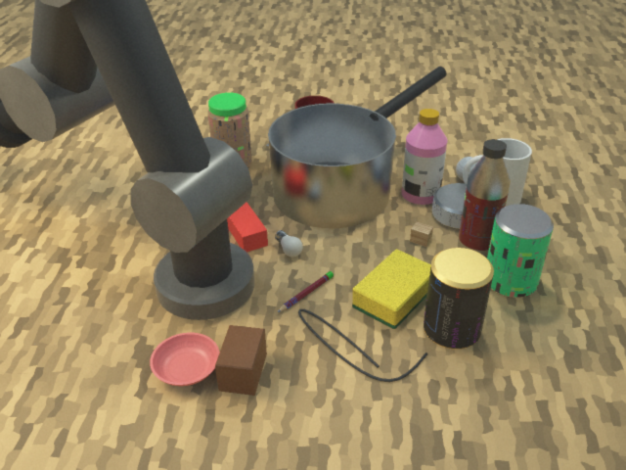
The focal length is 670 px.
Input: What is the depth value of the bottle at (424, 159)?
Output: Around 103.6 centimeters.
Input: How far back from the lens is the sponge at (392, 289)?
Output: The sponge at (392, 289) sits about 87.6 centimeters away.
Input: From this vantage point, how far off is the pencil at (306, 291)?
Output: Somewhere near 91.3 centimeters.
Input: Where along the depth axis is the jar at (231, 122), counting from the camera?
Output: Its depth is about 110.1 centimeters.
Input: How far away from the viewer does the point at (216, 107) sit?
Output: 109.3 centimeters or so.
